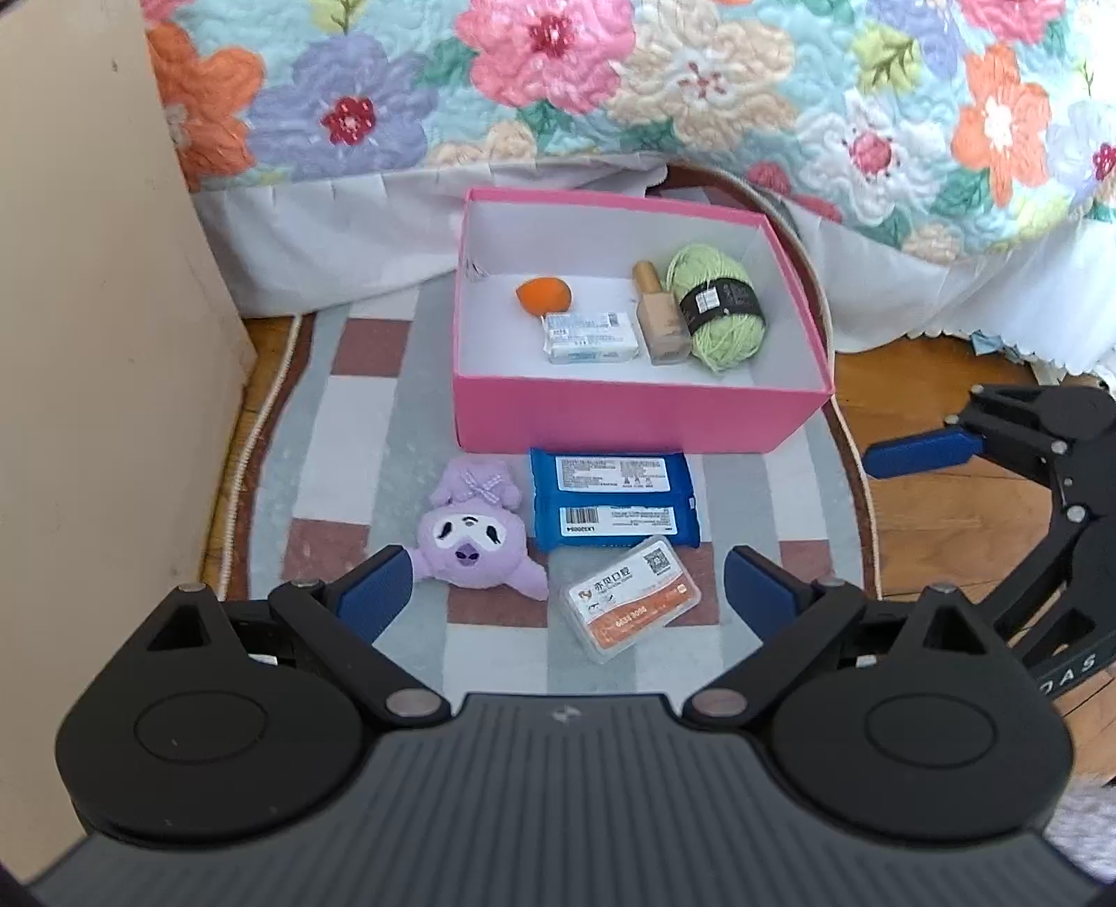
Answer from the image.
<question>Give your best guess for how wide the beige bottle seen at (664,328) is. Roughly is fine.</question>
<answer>4 centimetres.</answer>
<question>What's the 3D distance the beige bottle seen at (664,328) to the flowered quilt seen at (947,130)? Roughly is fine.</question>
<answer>33 centimetres.</answer>
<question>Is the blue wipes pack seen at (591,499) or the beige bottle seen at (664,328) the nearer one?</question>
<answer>The blue wipes pack.</answer>
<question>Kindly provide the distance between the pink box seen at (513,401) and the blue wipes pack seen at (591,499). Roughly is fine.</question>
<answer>10 centimetres.</answer>
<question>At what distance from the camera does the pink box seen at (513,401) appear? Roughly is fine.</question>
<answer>35 centimetres.</answer>
